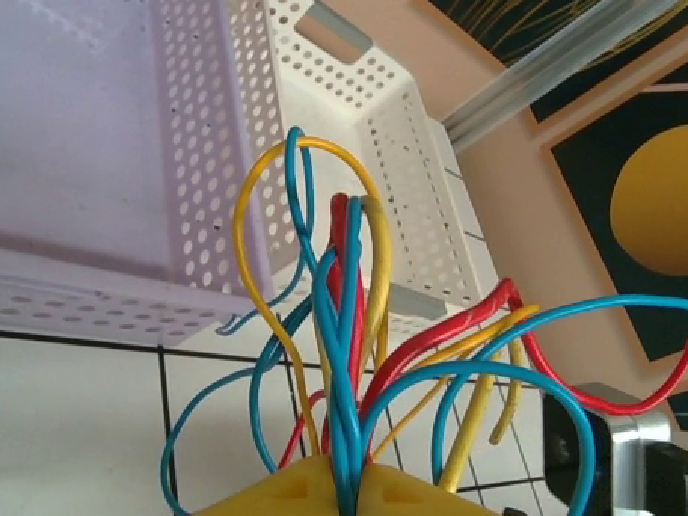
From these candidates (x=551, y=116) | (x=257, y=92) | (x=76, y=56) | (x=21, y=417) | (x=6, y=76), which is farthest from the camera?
(x=551, y=116)

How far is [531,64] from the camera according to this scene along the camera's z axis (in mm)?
823

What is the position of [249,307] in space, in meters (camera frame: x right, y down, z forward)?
(-0.048, 0.025, 0.302)

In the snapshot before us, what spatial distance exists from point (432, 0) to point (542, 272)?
1.196 ft

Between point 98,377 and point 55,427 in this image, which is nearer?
point 55,427

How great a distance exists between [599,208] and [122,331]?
0.629 m

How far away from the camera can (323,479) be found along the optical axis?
3.27 inches

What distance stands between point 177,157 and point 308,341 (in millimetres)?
161

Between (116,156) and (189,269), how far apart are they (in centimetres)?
9.2

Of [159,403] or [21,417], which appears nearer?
[21,417]

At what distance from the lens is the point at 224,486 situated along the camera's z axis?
1.101 feet

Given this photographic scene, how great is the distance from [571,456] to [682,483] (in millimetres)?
41

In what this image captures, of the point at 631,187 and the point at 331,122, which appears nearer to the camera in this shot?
the point at 331,122

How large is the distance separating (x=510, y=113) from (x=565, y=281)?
25.6cm

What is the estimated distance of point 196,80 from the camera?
41.2 centimetres

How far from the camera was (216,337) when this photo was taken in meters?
0.384

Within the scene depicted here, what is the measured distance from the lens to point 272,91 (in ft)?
1.388

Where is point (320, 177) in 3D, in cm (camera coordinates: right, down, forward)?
(-2.2, -7.5, 55.9)

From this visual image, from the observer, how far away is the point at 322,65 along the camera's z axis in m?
0.589

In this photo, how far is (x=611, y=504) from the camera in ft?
0.633

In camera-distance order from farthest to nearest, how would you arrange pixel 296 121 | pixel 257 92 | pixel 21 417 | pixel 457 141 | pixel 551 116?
pixel 457 141, pixel 551 116, pixel 296 121, pixel 257 92, pixel 21 417

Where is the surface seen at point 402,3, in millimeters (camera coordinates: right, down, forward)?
(66, -291, 692)

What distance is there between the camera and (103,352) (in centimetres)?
32.1
